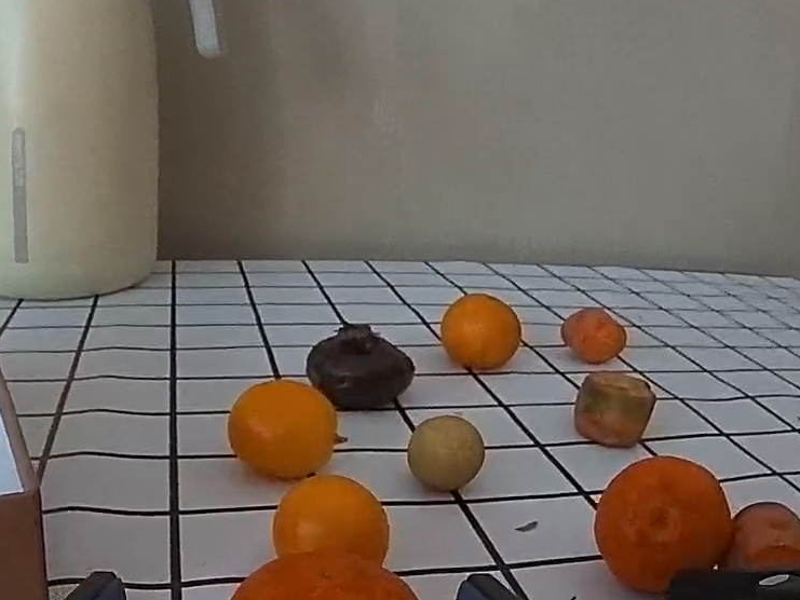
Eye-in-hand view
Q: If a radar at the camera scanned the scene, which of the cream jug or the pale round fruit at 444,451 would give the shorter echo delay?
A: the pale round fruit
Q: Suppose a depth sensor read the pale round fruit at 444,451 as exactly as far away as the cream jug, and the reading for the cream jug was accurate. Was the reading for the pale round fruit at 444,451 too low or too high?
A: too high
Q: Would a gripper moving from the pale round fruit at 444,451 to the cream jug need to go rightward in the frame?
A: no
Q: With the camera turned upside down around its lens axis, which side of the dark brown fruit at 360,366 would the cream jug be on, left or right?
A: right
